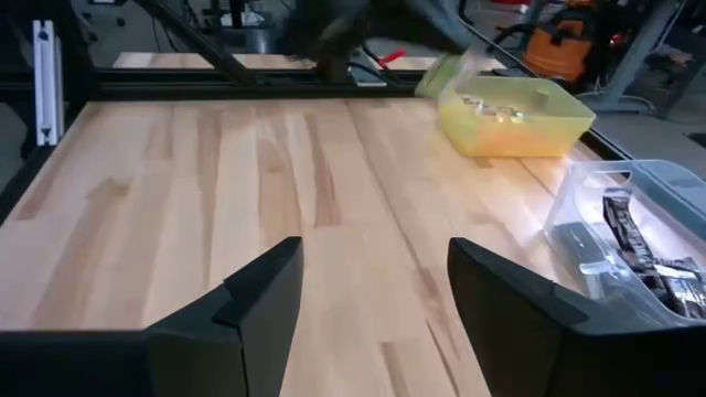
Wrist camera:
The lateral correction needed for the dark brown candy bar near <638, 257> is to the right.
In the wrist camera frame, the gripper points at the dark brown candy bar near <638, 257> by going down.
